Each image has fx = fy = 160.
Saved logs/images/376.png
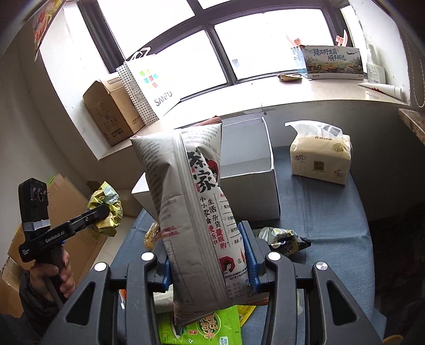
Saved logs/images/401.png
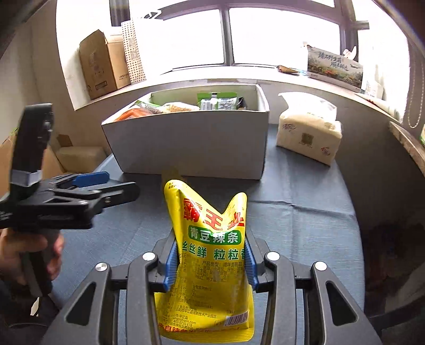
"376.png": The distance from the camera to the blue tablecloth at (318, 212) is 25.6 cm.
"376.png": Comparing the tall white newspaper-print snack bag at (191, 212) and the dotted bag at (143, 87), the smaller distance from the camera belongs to the tall white newspaper-print snack bag.
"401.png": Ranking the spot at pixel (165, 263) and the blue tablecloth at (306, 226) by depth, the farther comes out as the blue tablecloth at (306, 226).
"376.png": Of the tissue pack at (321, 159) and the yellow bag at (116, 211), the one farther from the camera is the tissue pack.
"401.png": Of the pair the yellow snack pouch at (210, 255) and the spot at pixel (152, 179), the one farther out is the spot at pixel (152, 179).
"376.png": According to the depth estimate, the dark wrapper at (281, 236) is 20.1 cm from the camera.
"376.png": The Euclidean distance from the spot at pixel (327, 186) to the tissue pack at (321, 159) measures 6.4 cm.
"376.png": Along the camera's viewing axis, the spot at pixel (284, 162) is 39.2 cm out.
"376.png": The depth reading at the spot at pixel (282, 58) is 65.3 cm.
